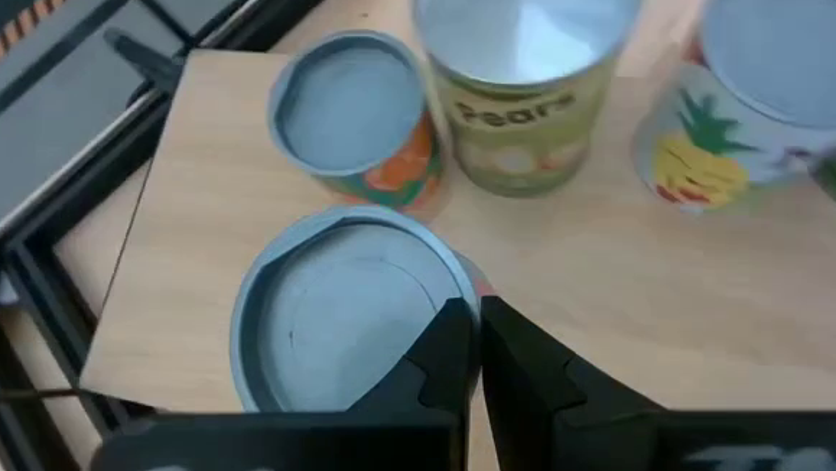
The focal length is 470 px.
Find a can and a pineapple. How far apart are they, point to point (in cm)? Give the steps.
Can: pixel (350, 122), depth ≈ 18.3 cm
Pineapple: pixel (700, 176), depth ≈ 17.5 cm
Offset across the image ≈ 13.5 cm
Depth offset = 18.3 - 17.5 = 0.8 cm
Distance = √(offset across the image² + depth offset²) = √(13.5² + 0.8²) = 13.5 cm
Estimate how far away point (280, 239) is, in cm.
12.1
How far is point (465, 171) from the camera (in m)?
0.22
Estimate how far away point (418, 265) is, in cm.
11.6
